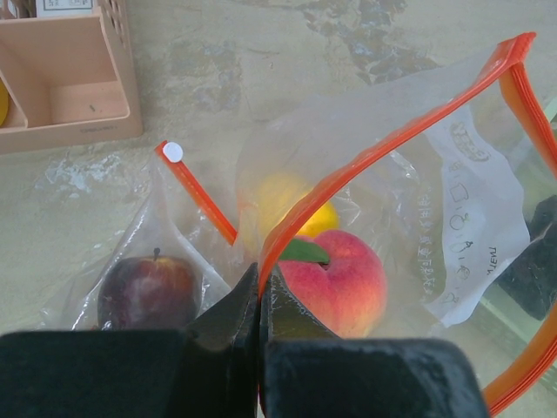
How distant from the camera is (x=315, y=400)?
0.029 metres

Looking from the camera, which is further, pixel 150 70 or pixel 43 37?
pixel 150 70

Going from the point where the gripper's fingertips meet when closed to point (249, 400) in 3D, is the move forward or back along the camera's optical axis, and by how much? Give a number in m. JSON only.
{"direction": "back", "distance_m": 0.089}

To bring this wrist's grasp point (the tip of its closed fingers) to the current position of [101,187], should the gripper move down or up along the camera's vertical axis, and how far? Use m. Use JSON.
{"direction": "up", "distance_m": 0.048}

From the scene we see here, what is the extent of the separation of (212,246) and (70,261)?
0.132 metres

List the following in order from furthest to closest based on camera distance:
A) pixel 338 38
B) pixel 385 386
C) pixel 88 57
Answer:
pixel 338 38
pixel 88 57
pixel 385 386

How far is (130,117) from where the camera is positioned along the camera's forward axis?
0.969ft

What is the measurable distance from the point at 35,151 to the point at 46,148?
11 millimetres

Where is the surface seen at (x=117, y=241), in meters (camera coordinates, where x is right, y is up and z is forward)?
(-0.154, -0.028, 0.313)

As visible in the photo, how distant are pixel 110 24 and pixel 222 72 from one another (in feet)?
0.361

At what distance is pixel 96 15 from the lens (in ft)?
0.828

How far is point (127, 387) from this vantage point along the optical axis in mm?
30

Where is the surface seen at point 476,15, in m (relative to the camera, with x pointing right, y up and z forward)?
(0.236, 0.240, 0.408)

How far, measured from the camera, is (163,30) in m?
0.354

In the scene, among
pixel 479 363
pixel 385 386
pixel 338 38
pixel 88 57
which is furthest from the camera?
pixel 338 38

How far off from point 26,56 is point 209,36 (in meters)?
0.167

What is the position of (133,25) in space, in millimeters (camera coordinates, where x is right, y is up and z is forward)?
(-156, 195, 350)

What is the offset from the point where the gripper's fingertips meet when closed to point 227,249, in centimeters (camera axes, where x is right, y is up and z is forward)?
(-4.1, -0.9, 15.5)

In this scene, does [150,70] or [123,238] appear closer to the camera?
[123,238]

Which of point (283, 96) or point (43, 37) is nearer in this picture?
point (43, 37)

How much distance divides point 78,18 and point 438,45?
1.209ft

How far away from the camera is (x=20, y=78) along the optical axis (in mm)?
277

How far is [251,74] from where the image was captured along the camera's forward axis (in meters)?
0.358

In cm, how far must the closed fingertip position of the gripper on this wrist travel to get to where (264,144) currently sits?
21.9

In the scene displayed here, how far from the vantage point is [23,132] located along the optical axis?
283 mm

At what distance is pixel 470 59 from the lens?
39.5 centimetres

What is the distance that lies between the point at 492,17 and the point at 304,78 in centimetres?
25.6
